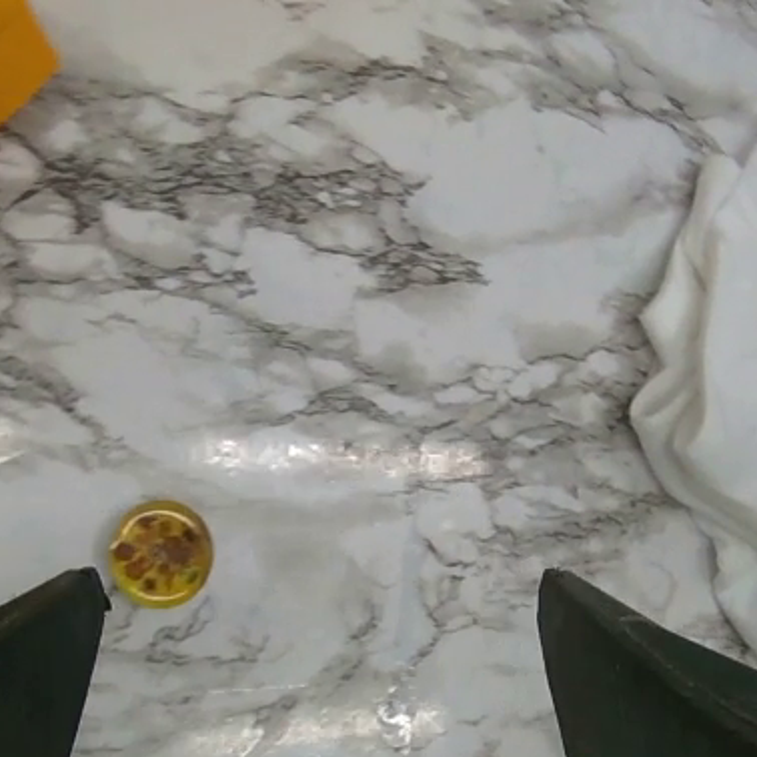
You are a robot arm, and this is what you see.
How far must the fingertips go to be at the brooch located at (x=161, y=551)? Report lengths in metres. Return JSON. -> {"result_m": 0.182}
